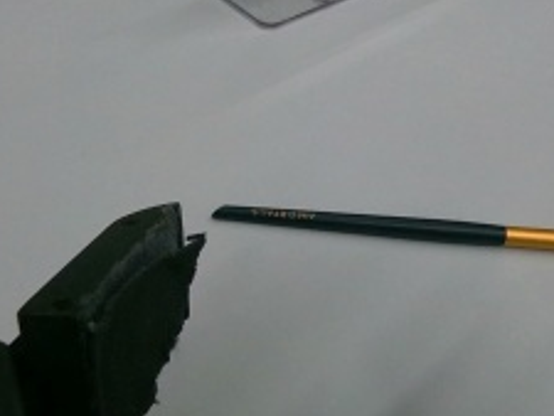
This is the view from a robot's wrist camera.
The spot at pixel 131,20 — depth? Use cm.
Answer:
Approx. 29.4 centimetres
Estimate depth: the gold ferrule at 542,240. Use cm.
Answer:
Approx. 19.4 centimetres
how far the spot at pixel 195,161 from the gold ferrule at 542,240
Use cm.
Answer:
Approx. 14.2 centimetres
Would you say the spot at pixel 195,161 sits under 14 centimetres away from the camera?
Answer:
No
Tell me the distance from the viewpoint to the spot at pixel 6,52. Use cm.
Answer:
Approx. 27.5 centimetres
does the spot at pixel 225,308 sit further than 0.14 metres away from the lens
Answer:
Yes
